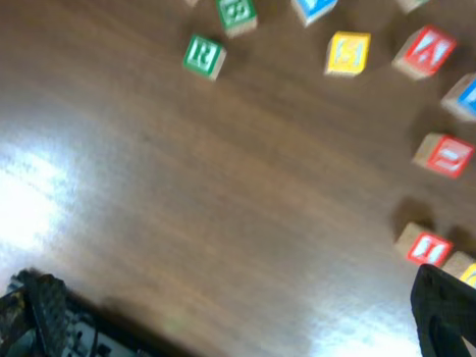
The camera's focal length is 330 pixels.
To grasp the yellow-faced cube located at column 349, row 44, what opening width is needed? Give it in centimeters. Return JSON. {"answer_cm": 3.3}
the green-faced block located at column 206, row 54 how wide
Give it in centimeters. Return JSON. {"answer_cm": 3.3}
Straight-line distance, the yellow-faced cube located at column 349, row 44 to the green-faced block located at column 206, row 54? Give it in centimeters. Return JSON. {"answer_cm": 12.8}
